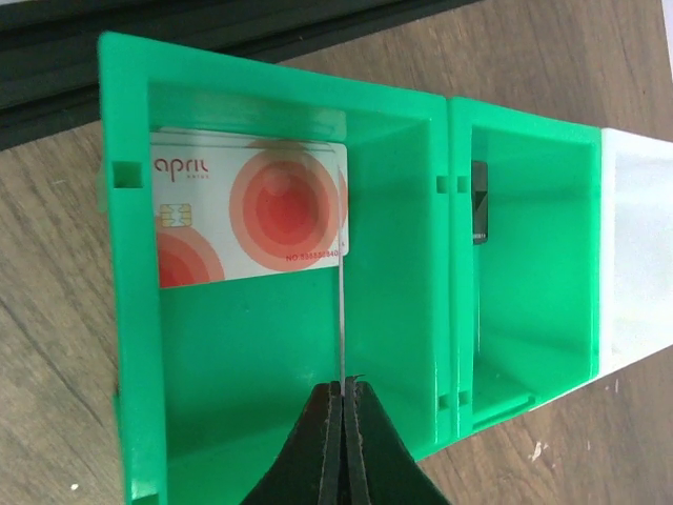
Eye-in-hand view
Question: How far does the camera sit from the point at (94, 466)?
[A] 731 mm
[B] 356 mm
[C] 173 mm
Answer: [C]

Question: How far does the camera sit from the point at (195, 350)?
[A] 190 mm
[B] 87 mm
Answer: [A]

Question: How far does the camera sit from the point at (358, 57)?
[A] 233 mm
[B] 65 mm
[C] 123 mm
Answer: [A]

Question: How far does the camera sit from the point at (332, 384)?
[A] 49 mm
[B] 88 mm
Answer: [B]

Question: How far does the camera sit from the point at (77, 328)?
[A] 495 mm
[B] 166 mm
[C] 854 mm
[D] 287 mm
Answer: [B]

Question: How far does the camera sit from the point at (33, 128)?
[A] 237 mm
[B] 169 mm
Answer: [B]

